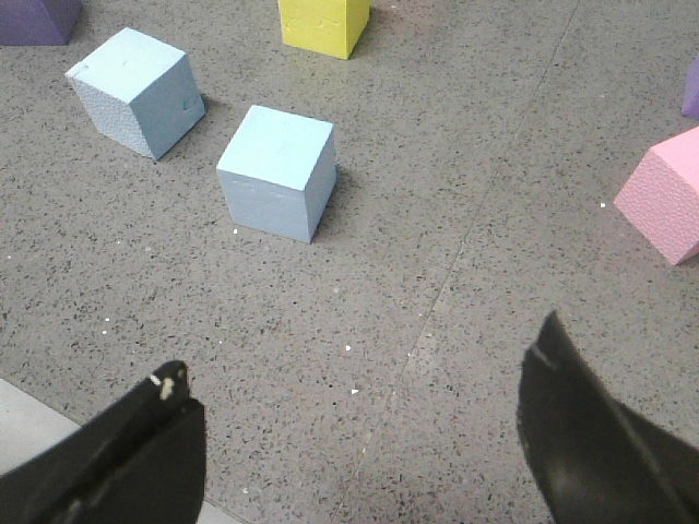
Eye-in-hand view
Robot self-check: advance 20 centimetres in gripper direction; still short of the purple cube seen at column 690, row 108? yep
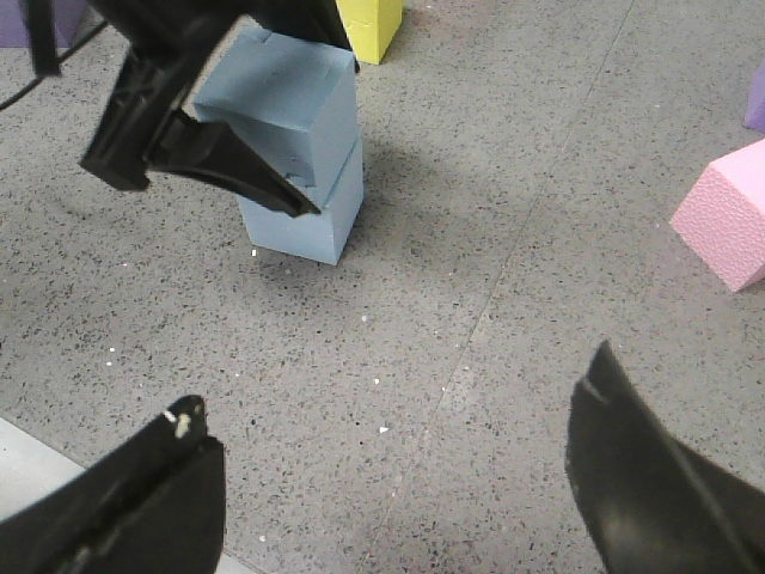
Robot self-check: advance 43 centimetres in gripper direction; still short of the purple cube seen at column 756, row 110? nope
